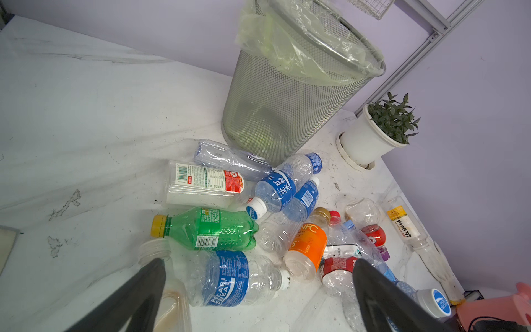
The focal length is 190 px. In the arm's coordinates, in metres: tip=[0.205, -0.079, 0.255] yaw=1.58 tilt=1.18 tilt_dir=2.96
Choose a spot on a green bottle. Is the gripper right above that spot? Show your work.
Green bottle: pixel (203, 228)
Going straight down, the gripper lands at: (192, 304)
Error right in the picture ~ -0.005 m, after correcting for the viewing angle (in raw pixels, the point is right of the landing spot)
Error up in the picture ~ 0.083 m
Picture right, in the arm's axes = (cos(yaw), sin(yaw)) = (cos(1.58), sin(1.58)) = (-0.009, 1.000)
Picture up, in the arm's axes = (-sin(yaw), cos(yaw)) = (-1.000, -0.009)
Move = error right * picture right + error up * picture up = -0.005 * (-0.009, 1.000) + 0.083 * (-1.000, -0.009) = (-0.083, -0.006) m
Target = tip + move = (0.205, -0.079) + (-0.083, -0.006) = (0.122, -0.085) m
Length of the move = sqrt((-0.083)**2 + (-0.006)**2) = 0.083 m
Lined up (within 0.02 m)? 0.083 >= 0.02, so no
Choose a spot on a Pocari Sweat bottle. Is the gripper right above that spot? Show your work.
Pocari Sweat bottle: pixel (275, 189)
Going straight down, the gripper lands at: (192, 304)
Error right in the picture ~ 0.095 m
Error up in the picture ~ 0.146 m
Picture right, in the arm's axes = (cos(yaw), sin(yaw)) = (cos(1.58), sin(1.58)) = (-0.009, 1.000)
Picture up, in the arm's axes = (-sin(yaw), cos(yaw)) = (-1.000, -0.009)
Move = error right * picture right + error up * picture up = 0.095 * (-0.009, 1.000) + 0.146 * (-1.000, -0.009) = (-0.147, 0.094) m
Target = tip + move = (0.205, -0.079) + (-0.147, 0.094) = (0.058, 0.015) m
Length of the move = sqrt((-0.147)**2 + 0.094**2) = 0.174 m
Lined up (within 0.02 m)? 0.174 >= 0.02, so no
